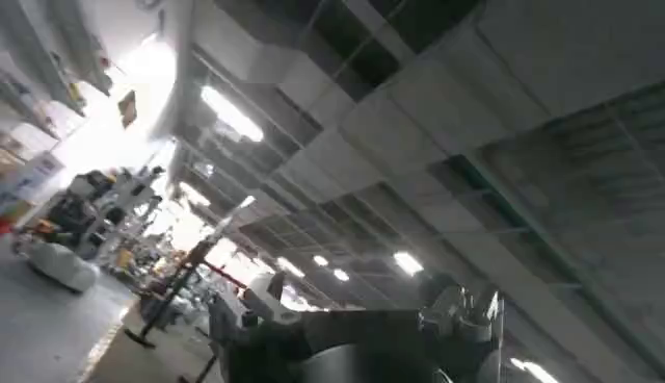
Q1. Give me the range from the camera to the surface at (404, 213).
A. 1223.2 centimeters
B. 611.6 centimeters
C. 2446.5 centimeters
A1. B.

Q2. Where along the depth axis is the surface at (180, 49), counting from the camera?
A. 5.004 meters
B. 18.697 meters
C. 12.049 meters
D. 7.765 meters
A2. A.

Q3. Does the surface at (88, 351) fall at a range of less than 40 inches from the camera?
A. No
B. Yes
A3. A.

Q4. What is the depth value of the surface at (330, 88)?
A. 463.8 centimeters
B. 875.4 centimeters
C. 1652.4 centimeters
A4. A.

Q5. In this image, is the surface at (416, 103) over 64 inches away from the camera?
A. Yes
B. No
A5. A.

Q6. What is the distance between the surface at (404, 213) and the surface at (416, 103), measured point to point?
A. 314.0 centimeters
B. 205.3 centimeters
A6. A.

